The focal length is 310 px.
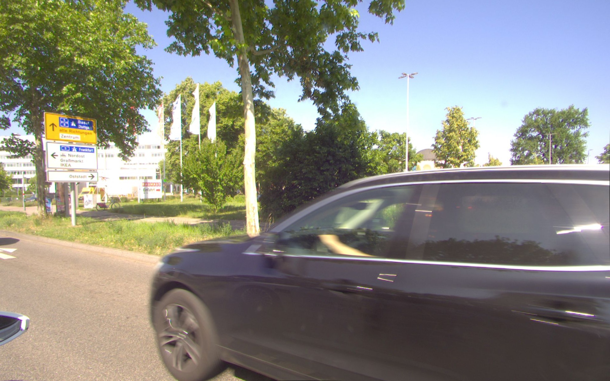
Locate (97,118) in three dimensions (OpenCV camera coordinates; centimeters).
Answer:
(-1136, -406, 1704)

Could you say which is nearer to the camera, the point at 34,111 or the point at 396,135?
the point at 34,111

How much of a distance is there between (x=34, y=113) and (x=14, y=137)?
1.61 meters

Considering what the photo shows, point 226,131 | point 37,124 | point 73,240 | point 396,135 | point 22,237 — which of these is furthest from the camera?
point 226,131

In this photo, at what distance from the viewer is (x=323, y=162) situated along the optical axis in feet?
46.8

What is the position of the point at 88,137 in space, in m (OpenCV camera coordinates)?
(-10.30, -2.69, 14.79)

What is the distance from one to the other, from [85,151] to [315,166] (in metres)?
10.9

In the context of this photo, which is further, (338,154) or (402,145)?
(402,145)

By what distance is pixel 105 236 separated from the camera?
986 cm

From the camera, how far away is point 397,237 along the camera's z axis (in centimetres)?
331

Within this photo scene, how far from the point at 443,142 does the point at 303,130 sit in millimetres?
8636

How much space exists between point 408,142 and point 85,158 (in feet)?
102

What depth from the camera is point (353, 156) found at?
50.2 feet

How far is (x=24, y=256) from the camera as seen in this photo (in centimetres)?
804

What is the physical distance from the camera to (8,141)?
15.7 m

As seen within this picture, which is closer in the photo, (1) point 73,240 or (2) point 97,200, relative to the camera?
(1) point 73,240

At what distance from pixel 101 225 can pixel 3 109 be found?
849 centimetres

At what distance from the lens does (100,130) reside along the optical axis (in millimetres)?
18687

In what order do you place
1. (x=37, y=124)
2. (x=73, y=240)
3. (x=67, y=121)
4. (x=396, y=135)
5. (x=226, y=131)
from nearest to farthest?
(x=73, y=240) < (x=67, y=121) < (x=37, y=124) < (x=396, y=135) < (x=226, y=131)

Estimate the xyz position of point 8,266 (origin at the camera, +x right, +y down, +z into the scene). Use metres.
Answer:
(-6.49, 1.48, 6.82)

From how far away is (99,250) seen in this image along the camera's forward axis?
28.8 feet

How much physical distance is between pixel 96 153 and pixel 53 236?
537 centimetres

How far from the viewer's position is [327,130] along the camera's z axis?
15.3 m
